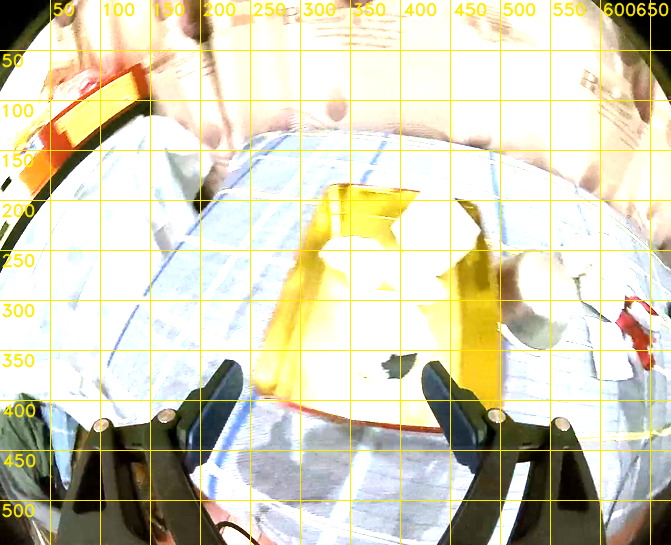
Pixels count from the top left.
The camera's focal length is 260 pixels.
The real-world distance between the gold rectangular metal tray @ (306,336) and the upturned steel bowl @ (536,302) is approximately 22 centimetres.
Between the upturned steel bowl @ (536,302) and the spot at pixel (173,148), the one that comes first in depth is the upturned steel bowl @ (536,302).
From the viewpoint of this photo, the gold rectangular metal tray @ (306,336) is 23 centimetres away.
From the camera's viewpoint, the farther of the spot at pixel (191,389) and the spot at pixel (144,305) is the spot at pixel (144,305).
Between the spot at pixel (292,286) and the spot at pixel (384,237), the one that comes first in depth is the spot at pixel (292,286).
